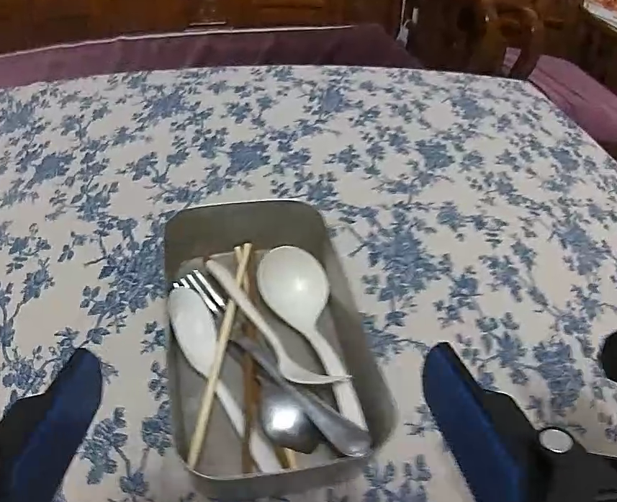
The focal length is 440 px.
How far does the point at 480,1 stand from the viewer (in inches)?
30.92

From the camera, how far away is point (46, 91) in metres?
0.574

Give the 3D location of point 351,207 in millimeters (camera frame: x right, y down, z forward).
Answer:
(44, -44, 443)

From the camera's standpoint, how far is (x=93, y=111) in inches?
21.50

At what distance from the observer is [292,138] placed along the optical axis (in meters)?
0.527

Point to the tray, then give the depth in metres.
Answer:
(377,376), 0.258 metres

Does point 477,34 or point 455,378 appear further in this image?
point 477,34

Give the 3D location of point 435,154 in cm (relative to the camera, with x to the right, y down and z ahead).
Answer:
(16.3, -12.0, 53.7)

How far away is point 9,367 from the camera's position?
27.1 cm

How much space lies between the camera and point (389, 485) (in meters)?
0.252

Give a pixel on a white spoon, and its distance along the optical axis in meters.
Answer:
[264,317], 0.329 meters

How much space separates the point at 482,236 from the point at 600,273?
150 mm

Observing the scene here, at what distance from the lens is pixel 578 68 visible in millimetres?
1320

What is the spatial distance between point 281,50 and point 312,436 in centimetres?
99.2

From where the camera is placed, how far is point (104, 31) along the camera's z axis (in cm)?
110.4

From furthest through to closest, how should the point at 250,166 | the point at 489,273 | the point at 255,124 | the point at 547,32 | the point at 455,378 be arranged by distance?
1. the point at 547,32
2. the point at 255,124
3. the point at 250,166
4. the point at 489,273
5. the point at 455,378

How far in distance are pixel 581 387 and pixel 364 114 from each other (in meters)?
0.442

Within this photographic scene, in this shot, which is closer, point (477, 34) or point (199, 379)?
point (199, 379)

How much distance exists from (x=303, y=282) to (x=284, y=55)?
2.778ft
